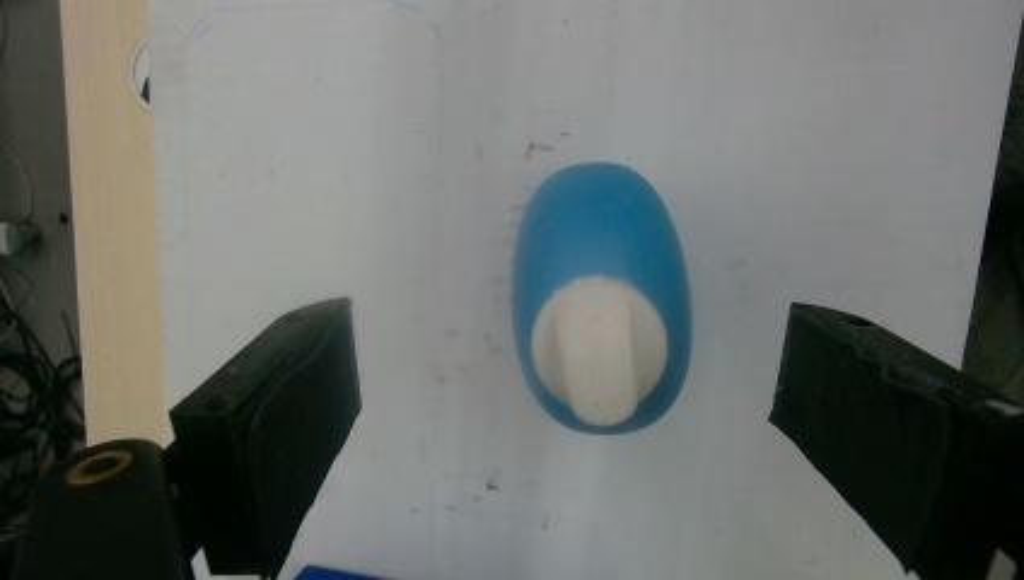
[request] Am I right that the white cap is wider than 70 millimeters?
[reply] No
